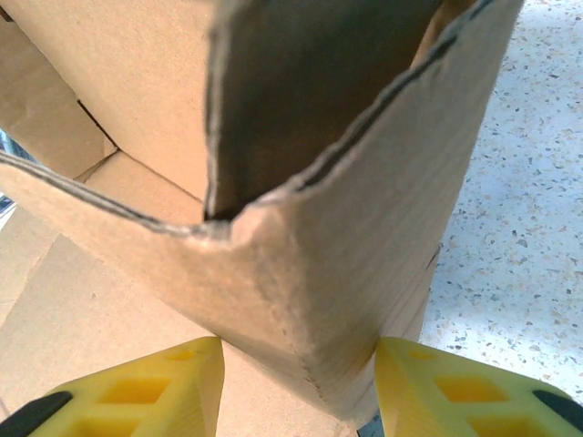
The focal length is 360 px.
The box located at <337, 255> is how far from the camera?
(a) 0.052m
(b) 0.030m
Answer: a
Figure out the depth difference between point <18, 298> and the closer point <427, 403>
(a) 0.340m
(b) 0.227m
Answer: b
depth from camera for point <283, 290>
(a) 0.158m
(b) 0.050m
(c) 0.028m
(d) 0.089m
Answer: b
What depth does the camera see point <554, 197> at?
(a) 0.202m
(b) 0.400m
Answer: a
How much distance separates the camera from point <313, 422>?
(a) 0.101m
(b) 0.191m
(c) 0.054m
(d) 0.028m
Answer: b
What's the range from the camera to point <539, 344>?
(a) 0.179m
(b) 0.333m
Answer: a
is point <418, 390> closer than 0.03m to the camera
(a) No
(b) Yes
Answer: a
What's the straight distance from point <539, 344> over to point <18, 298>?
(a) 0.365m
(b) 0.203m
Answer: a
